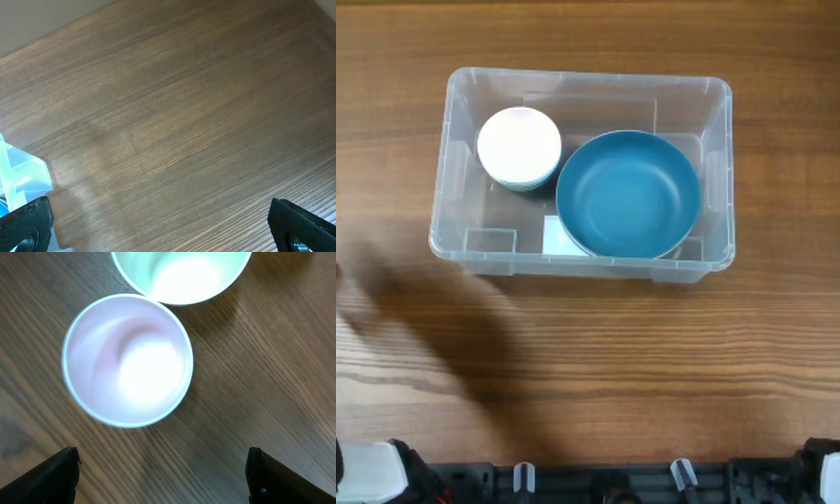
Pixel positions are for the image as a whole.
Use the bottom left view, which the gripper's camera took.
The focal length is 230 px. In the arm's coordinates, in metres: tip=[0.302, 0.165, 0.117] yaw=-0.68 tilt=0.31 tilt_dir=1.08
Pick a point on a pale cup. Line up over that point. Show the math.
Pale cup: pixel (180, 269)
Where the gripper would land: (170, 393)
Error right in the picture ≈ 0.008 m
Error up in the picture ≈ 0.112 m
Picture right, in the arm's axes = (cos(yaw), sin(yaw)) = (cos(-0.68), sin(-0.68)) = (0.778, -0.629)
Picture up, in the arm's axes = (-sin(yaw), cos(yaw)) = (0.629, 0.778)
Move = error right * picture right + error up * picture up = 0.008 * (0.778, -0.629) + 0.112 * (0.629, 0.778) = (0.077, 0.082) m
Target = tip + move = (0.302, 0.165) + (0.077, 0.082) = (0.379, 0.247) m
Distance to move = sqrt(0.077^2 + 0.082^2) = 0.112 m
Already lined up (within 0.02 m)? 0.112 >= 0.02, so no
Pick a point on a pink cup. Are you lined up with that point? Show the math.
Pink cup: pixel (128, 360)
Where the gripper would land: (170, 393)
Error right in the picture ≈ -0.040 m
Error up in the picture ≈ 0.029 m
Picture right, in the arm's axes = (cos(yaw), sin(yaw)) = (cos(-0.68), sin(-0.68)) = (0.778, -0.629)
Picture up, in the arm's axes = (-sin(yaw), cos(yaw)) = (0.629, 0.778)
Move = error right * picture right + error up * picture up = -0.040 * (0.778, -0.629) + 0.029 * (0.629, 0.778) = (-0.013, 0.048) m
Target = tip + move = (0.302, 0.165) + (-0.013, 0.048) = (0.289, 0.213) m
Distance to move = sqrt((-0.013)^2 + 0.048^2) = 0.050 m
Lined up (within 0.02 m)? 0.050 >= 0.02, so no
